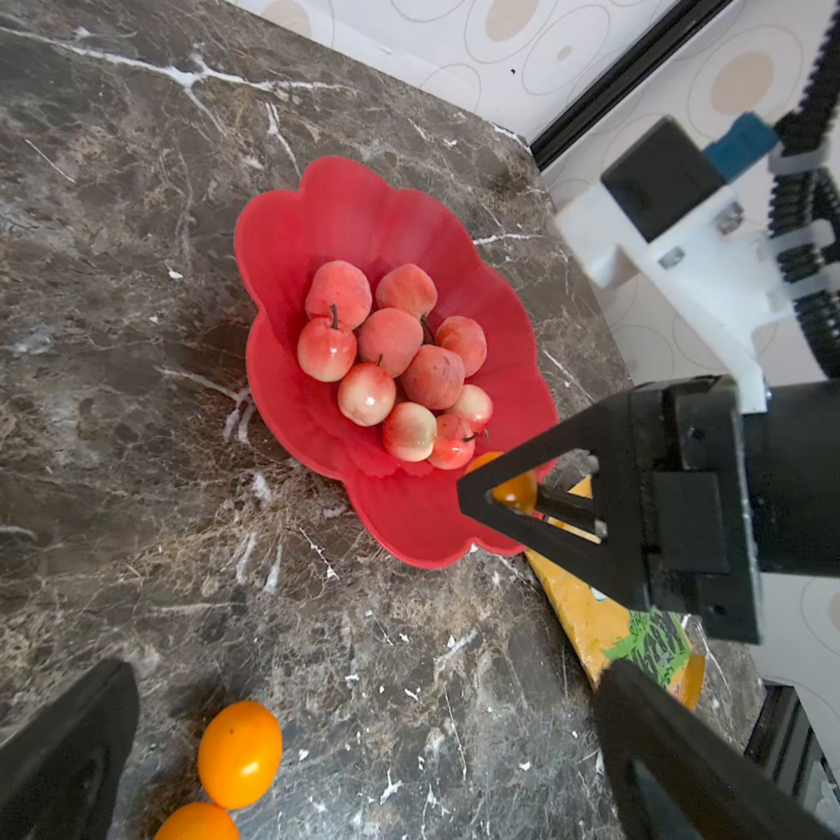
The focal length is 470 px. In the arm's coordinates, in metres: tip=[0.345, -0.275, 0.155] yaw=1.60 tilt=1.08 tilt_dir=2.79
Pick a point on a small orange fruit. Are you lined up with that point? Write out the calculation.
Small orange fruit: pixel (242, 736)
Spot straight below the gripper: (171, 686)
Error right in the picture ≈ 0.024 m
Error up in the picture ≈ -0.017 m
Picture right, in the arm's axes = (cos(yaw), sin(yaw)) = (cos(1.60), sin(1.60)) = (-0.029, 1.000)
Picture up, in the arm's axes = (-sin(yaw), cos(yaw)) = (-1.000, -0.029)
Move = error right · picture right + error up · picture up = 0.024 · (-0.029, 1.000) + (-0.017) · (-1.000, -0.029) = (0.016, 0.024) m
New position = tip + move = (0.345, -0.275) + (0.016, 0.024) = (0.361, -0.251) m
Distance to move = √(0.016² + 0.024²) = 0.029 m
Lined up (within 0.02 m)? 0.029 ≥ 0.02, so no
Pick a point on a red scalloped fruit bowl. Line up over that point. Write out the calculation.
Red scalloped fruit bowl: pixel (354, 220)
Spot straight below the gripper: (171, 686)
Error right in the picture ≈ 0.063 m
Error up in the picture ≈ 0.265 m
Picture right, in the arm's axes = (cos(yaw), sin(yaw)) = (cos(1.60), sin(1.60)) = (-0.029, 1.000)
Picture up, in the arm's axes = (-sin(yaw), cos(yaw)) = (-1.000, -0.029)
Move = error right · picture right + error up · picture up = 0.063 · (-0.029, 1.000) + 0.265 · (-1.000, -0.029) = (-0.267, 0.055) m
New position = tip + move = (0.345, -0.275) + (-0.267, 0.055) = (0.078, -0.220) m
Distance to move = √((-0.267)² + 0.055²) = 0.273 m
Already lined up (within 0.02 m)? 0.273 ≥ 0.02, so no
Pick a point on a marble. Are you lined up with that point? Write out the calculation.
Marble: pixel (4, 491)
Spot straight below the gripper: (171, 686)
Error right in the picture ≈ -0.077 m
Error up in the picture ≈ 0.064 m
Picture right, in the arm's axes = (cos(yaw), sin(yaw)) = (cos(1.60), sin(1.60)) = (-0.029, 1.000)
Picture up, in the arm's axes = (-sin(yaw), cos(yaw)) = (-1.000, -0.029)
Move = error right · picture right + error up · picture up = -0.077 · (-0.029, 1.000) + 0.064 · (-1.000, -0.029) = (-0.062, -0.079) m
New position = tip + move = (0.345, -0.275) + (-0.062, -0.079) = (0.283, -0.354) m
Distance to move = √((-0.062)² + (-0.079)²) = 0.100 m
Lined up (within 0.02 m)? 0.100 ≥ 0.02, so no
